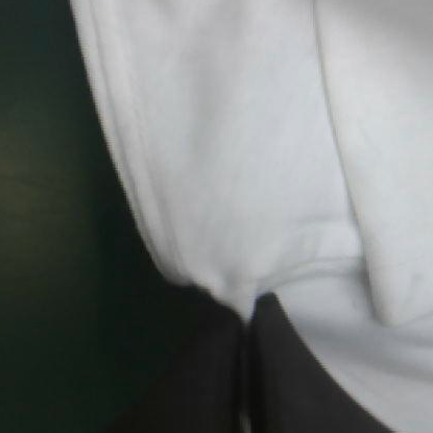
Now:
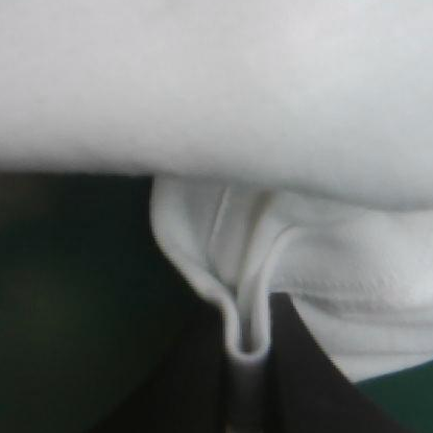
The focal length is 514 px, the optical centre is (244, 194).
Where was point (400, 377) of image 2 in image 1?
out of view
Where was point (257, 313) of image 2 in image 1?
moved
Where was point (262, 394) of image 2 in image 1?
on the gripper
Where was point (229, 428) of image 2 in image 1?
on the gripper
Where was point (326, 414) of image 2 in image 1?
on the gripper
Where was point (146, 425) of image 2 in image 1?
on the gripper
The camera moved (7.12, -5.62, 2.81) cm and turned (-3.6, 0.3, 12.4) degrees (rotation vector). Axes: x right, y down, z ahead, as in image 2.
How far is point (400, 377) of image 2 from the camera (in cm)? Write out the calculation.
Match in image 1: out of view, so can't triangulate
Depth ≈ 12.4 cm
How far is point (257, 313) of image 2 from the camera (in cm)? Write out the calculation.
Match in image 1: it moved, so can't triangulate
Depth ≈ 10.4 cm
